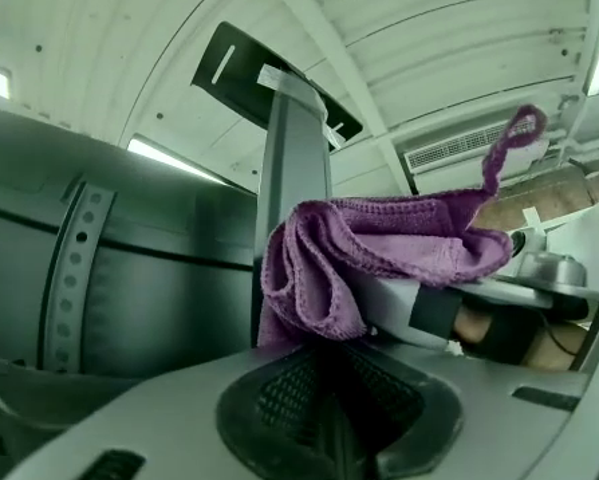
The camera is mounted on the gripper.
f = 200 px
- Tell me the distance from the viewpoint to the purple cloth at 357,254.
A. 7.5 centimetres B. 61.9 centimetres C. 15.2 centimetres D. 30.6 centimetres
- A
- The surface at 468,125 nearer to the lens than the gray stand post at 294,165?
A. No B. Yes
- A
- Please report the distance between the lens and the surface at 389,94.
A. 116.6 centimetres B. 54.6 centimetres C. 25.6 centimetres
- A
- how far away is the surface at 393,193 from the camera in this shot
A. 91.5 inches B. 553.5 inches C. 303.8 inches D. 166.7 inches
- A
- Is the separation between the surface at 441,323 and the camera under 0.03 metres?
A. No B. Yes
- A
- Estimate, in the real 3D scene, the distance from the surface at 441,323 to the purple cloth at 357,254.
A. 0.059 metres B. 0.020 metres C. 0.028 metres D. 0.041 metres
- D
